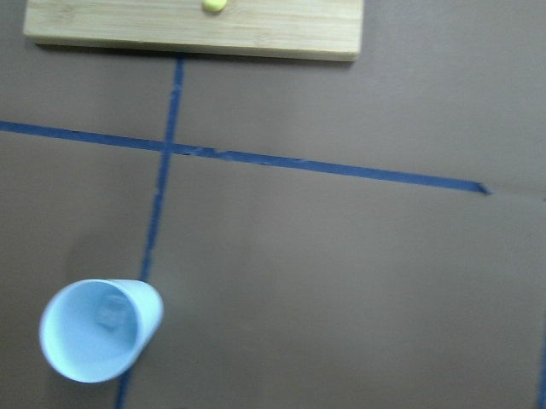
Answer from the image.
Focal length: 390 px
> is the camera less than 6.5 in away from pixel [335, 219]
nope
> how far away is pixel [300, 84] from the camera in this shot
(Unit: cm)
About 39 cm from the camera.
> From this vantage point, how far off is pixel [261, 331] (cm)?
About 38 cm from the camera.
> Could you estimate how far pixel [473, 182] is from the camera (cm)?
38 cm from the camera.
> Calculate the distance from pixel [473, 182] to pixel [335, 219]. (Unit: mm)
Estimated: 139 mm.
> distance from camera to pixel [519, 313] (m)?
It's roughly 0.38 m from the lens.
